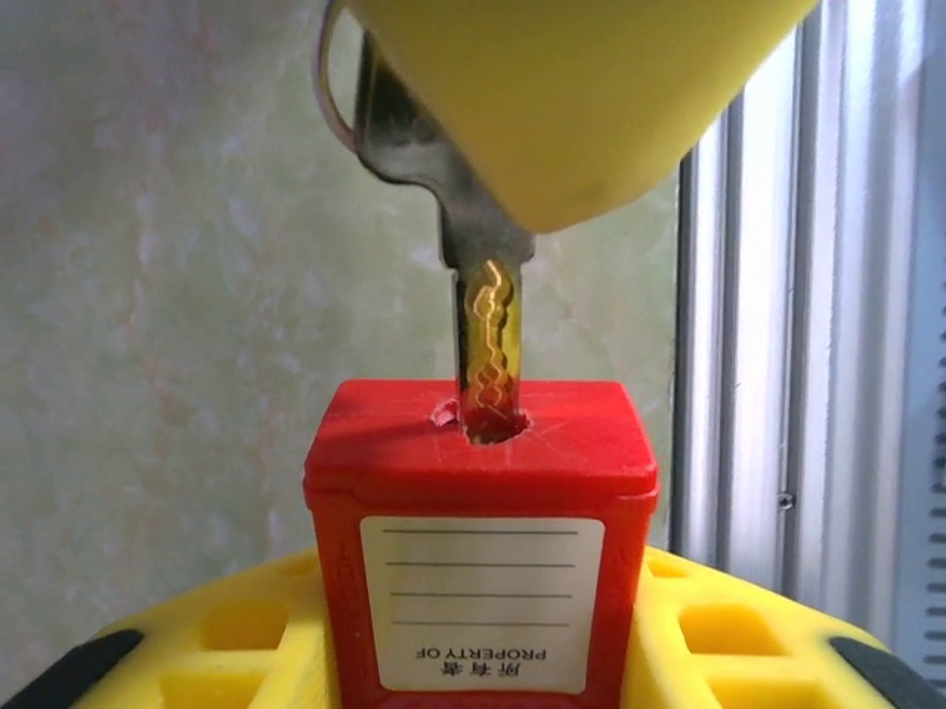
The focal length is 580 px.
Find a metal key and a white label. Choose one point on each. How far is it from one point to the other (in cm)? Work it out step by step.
Metal key: at (402, 144), depth ≈ 5.2 cm
White label: at (481, 601), depth ≈ 6.7 cm
Offset across the image ≈ 4.8 cm
Depth offset = 6.7 - 5.2 = 1.5 cm
Distance = √(offset across the image² + depth offset²) = √(4.8² + 1.5²) = 5.0 cm
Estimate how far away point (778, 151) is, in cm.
24.9
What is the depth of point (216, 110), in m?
0.28
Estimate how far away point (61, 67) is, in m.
0.29
